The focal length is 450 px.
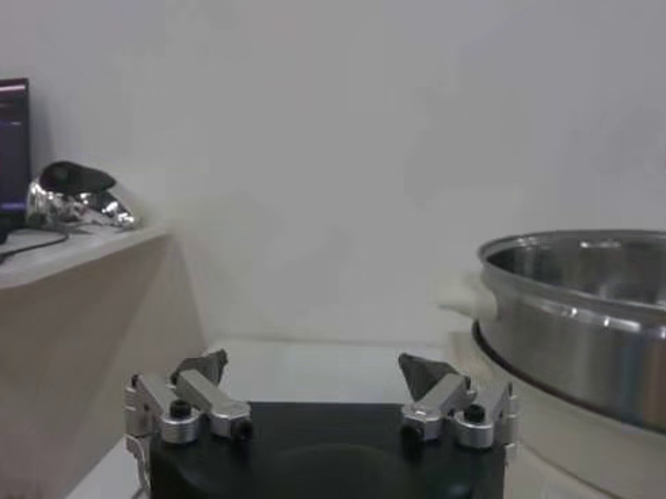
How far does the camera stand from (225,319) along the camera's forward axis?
78.2 centimetres

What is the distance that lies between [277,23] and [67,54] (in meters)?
0.38

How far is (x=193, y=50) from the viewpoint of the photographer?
706mm

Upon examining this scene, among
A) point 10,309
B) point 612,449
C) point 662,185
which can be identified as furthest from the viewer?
point 10,309

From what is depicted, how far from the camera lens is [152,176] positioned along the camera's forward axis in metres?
0.75

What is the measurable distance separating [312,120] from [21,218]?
1.800ft

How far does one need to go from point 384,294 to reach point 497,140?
0.29m

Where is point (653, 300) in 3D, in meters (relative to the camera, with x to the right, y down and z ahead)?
(0.322, 0.051, 0.472)

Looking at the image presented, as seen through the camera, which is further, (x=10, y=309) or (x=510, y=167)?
(x=10, y=309)

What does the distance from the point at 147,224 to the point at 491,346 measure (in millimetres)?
604

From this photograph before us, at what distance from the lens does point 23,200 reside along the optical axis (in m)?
0.75

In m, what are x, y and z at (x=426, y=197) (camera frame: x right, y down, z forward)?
(0.142, -0.080, 0.696)

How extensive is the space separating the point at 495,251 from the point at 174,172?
54.0 centimetres

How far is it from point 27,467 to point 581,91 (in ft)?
4.13

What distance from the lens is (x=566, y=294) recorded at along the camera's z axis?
28.7 centimetres

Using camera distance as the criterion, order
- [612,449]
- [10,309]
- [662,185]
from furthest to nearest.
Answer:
[10,309] > [662,185] > [612,449]

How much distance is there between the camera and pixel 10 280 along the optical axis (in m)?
0.45

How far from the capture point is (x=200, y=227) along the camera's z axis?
2.479 ft

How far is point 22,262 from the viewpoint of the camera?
0.49 m

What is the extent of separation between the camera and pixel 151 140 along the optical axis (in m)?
0.74

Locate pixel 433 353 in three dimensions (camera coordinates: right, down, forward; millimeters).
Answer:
(156, 163, 714)

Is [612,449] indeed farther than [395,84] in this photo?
No
